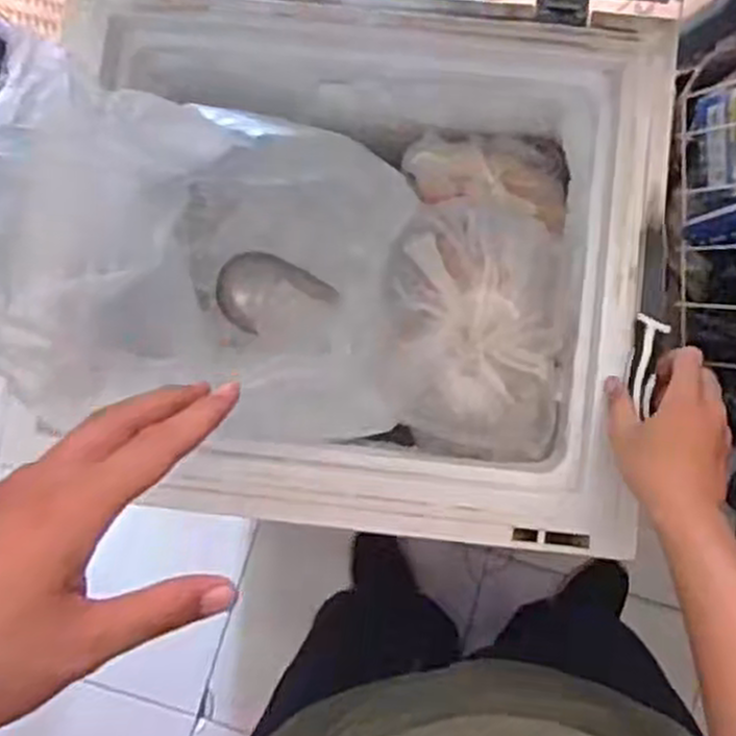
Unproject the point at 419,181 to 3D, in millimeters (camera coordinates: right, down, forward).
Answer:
(53, -185, 815)

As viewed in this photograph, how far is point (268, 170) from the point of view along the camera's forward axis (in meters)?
0.680

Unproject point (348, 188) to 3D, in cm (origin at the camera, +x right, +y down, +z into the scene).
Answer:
(-1.5, -16.2, 74.3)

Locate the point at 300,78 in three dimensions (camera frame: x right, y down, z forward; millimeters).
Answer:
(-61, -275, 789)

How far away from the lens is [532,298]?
2.310 feet

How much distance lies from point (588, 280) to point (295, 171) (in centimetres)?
26.2

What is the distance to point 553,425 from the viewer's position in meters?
0.712

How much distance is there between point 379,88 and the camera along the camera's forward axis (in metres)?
0.799

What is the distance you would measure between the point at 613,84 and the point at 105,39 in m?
0.444

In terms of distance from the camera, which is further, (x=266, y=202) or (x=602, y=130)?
(x=266, y=202)

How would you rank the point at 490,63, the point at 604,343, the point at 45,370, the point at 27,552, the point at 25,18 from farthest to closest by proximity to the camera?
1. the point at 25,18
2. the point at 490,63
3. the point at 604,343
4. the point at 45,370
5. the point at 27,552

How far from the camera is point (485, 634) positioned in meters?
1.385

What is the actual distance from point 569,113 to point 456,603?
928 mm

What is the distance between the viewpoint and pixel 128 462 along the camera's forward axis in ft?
1.155

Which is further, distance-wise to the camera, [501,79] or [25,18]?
[25,18]

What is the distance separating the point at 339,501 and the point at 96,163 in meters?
0.314

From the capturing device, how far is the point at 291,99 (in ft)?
2.645

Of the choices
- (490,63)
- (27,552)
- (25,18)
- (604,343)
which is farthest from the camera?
(25,18)

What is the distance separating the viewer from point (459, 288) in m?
0.692

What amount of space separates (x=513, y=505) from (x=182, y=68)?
0.483 m

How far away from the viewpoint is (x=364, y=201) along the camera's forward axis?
76.6 centimetres

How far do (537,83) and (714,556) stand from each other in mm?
453

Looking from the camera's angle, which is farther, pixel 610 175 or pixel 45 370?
pixel 610 175
